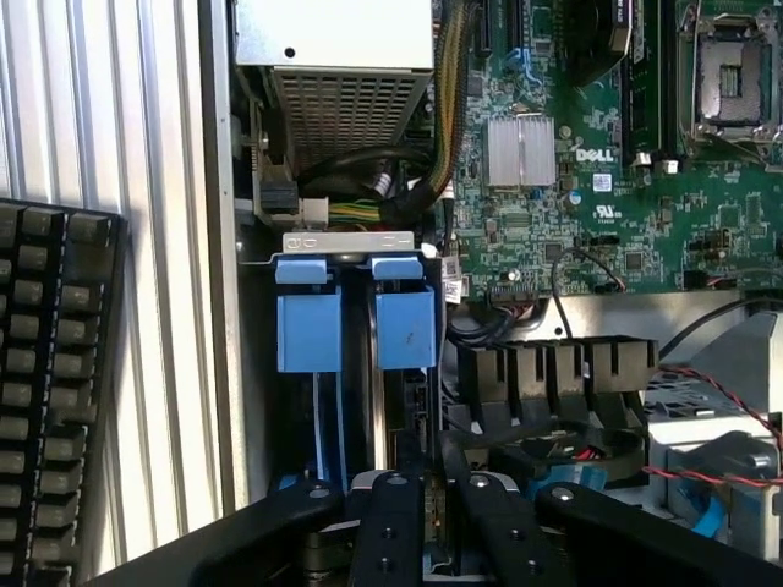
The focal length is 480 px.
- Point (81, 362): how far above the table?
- 3.9 cm
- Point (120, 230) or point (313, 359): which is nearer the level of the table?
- point (120, 230)
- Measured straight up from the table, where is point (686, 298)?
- 0.0 cm
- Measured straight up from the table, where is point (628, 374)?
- 8.9 cm
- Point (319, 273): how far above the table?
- 16.2 cm
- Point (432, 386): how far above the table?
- 15.0 cm
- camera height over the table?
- 32.2 cm
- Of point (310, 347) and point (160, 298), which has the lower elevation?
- point (160, 298)
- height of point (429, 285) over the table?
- 15.1 cm
